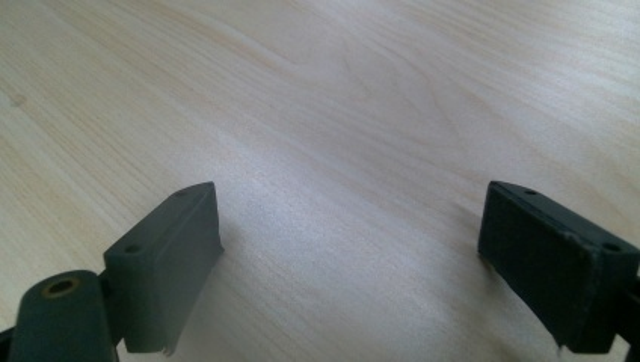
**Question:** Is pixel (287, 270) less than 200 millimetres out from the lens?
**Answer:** yes

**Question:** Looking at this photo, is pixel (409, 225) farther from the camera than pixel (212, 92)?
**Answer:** no

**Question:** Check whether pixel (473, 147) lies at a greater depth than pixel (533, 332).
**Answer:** yes

